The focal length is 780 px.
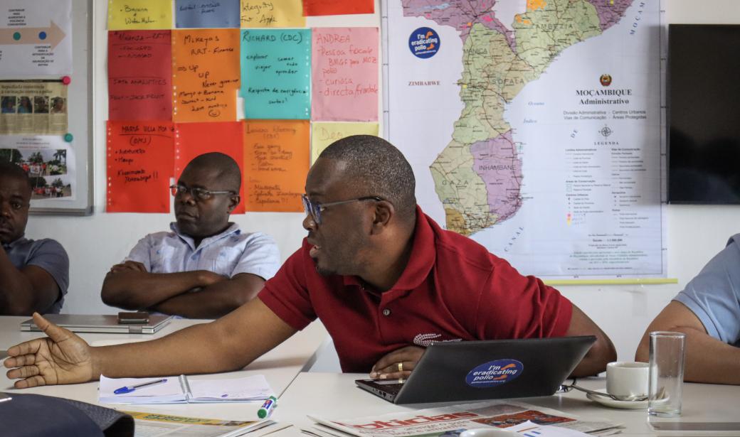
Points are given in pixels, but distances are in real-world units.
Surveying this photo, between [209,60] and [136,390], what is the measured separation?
234cm

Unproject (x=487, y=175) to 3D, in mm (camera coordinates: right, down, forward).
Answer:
(541, -196, 3598)

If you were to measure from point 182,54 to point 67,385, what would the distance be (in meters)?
2.29

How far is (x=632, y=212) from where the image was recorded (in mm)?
3580

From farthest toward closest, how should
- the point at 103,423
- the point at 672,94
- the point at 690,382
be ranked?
the point at 672,94 → the point at 690,382 → the point at 103,423

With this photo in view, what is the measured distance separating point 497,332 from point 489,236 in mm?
1892

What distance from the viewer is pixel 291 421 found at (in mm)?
1435

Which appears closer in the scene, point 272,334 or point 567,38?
point 272,334

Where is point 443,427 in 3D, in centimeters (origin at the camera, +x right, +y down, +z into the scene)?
(13, 36, 134)

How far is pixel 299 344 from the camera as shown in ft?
7.54

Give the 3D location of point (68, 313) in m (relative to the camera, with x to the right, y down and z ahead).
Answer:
(-1.47, 0.46, 3.82)

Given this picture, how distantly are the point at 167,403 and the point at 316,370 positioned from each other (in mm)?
2241

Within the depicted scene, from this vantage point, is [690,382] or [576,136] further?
[576,136]

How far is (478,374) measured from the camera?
1504 millimetres

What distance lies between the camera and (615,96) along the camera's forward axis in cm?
356

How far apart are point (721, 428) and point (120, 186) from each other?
9.93ft

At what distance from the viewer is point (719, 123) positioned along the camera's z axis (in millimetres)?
3498

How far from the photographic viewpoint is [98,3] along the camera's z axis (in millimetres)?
3738

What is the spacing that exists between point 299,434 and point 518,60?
262cm

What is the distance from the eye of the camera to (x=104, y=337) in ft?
7.78

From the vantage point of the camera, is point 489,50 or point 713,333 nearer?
point 713,333

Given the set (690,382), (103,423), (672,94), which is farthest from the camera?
(672,94)

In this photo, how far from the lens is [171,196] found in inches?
146
